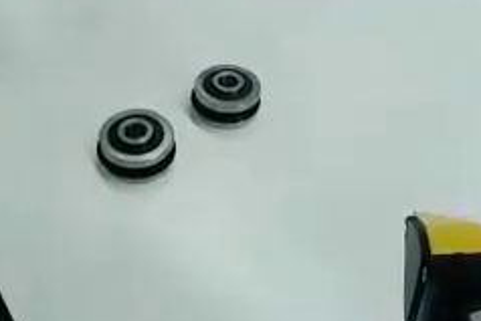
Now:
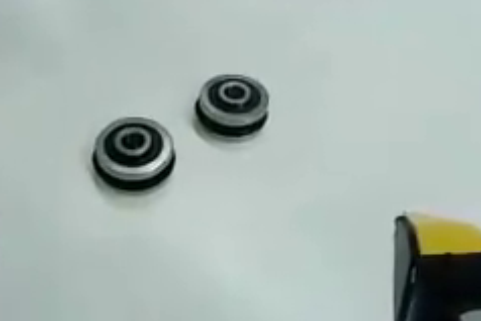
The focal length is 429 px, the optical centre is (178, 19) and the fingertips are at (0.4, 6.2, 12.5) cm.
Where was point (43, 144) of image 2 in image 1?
[46, 138]
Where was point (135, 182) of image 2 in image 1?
[138, 170]
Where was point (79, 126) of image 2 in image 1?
[80, 120]
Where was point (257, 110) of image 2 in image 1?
[250, 97]
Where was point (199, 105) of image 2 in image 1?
[194, 95]
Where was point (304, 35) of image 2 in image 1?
[288, 28]
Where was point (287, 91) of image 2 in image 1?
[277, 81]
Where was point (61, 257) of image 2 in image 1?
[72, 244]
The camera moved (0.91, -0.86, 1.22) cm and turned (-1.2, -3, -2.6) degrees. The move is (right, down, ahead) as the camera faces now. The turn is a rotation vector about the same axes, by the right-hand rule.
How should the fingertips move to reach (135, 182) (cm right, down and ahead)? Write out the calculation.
In image 1: (138, 170)
Lens distortion: too large to triangulate
Depth by eye ≈ 20.6 cm
Right of the camera ≈ -2.2 cm
Down from the camera ≈ 8.3 cm
From the fingertips = (right, down, depth) − fingertips = (-2.2, 8.3, 20.6) − (0.4, 6.2, 12.5) = (-2.6, 2.1, 8.1) cm
Is that point where the fingertips would close? no
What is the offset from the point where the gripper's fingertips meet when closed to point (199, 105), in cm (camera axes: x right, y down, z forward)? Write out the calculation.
In image 1: (194, 95)
Lens distortion: small
Corrected for the turn = (194, 95) rotated by (1.2, 3, 2.6) degrees = (213, 87)
Disparity in y = 87 − 105 = -18 px
Pixels from centre = 87 − 19 = 68 px
Depth = (focal length × move down − pixels from centre × move ahead) ÷ disparity = (429 × (-0.86) − 68 × 1.22) ÷ (-18) = (-368.94 − 82.96) ÷ (-18) = -451.9 ÷ (-18) = 25.1 cm
Right of the camera ≈ 1.2 cm
Down from the camera ≈ 5.2 cm
From the fingertips = (right, down, depth) − fingertips = (1.2, 5.2, 25.1) − (0.4, 6.2, 12.5) = (0.8, -1.0, 12.6) cm
Is that point where the fingertips would close? no
